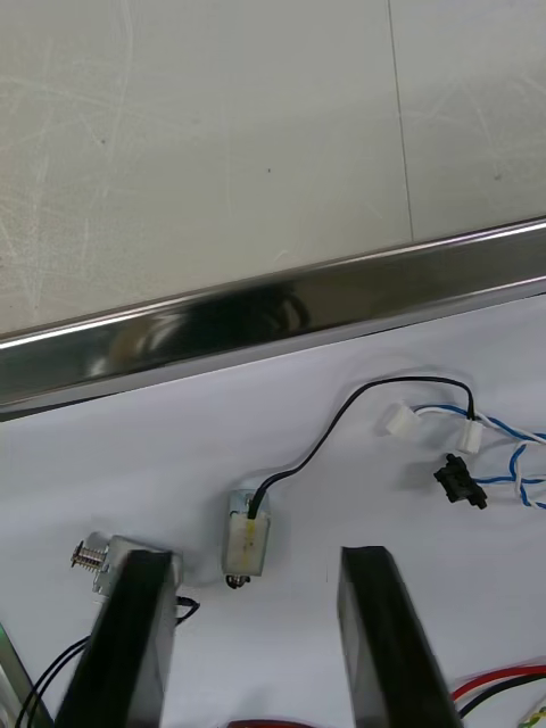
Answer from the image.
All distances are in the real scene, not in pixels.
* **d(the spot at column 472, row 551, the spot at column 398, row 200):** 107 mm
* **depth at the spot at column 472, row 551:** 136 mm
* **spatial distance the spot at column 239, row 43 to the spot at column 30, row 553:** 138 mm
* **the spot at column 239, row 43 depth (from camera):** 94 mm
* **the spot at column 30, row 553 camera depth:** 123 mm
